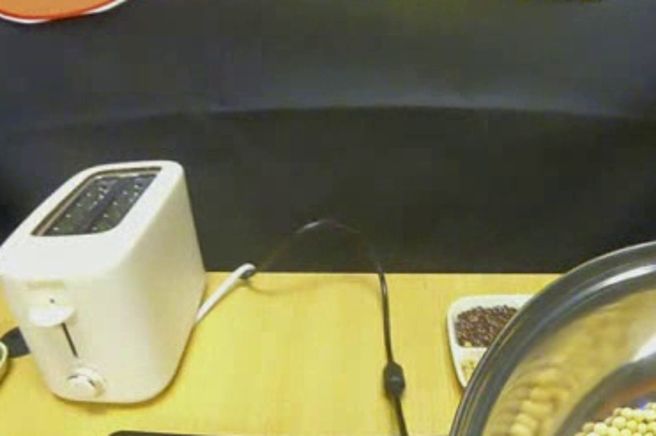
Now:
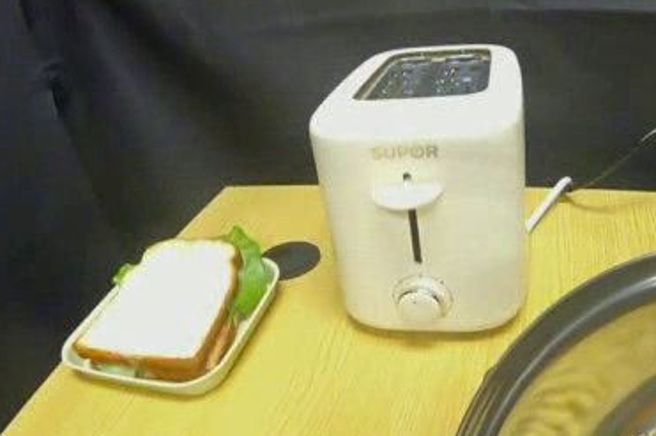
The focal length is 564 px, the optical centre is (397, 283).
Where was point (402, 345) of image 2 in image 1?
[85, 411]
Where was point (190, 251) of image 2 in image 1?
out of view
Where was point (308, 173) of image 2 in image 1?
hidden
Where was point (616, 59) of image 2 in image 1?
[303, 150]
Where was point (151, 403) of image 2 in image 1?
out of view
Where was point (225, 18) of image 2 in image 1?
out of view
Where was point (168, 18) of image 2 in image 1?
out of view
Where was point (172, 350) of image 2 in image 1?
out of view
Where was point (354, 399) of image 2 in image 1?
out of view
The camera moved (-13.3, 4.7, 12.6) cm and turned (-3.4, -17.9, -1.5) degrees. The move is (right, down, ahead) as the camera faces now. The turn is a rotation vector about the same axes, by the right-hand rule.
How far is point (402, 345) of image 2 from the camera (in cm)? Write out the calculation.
In image 1: (85, 411)
Lens distortion: too large to triangulate
Estimated depth ≈ 35.6 cm
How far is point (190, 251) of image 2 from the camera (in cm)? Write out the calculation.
In image 1: out of view, so can't triangulate
Estimated depth ≈ 38.2 cm
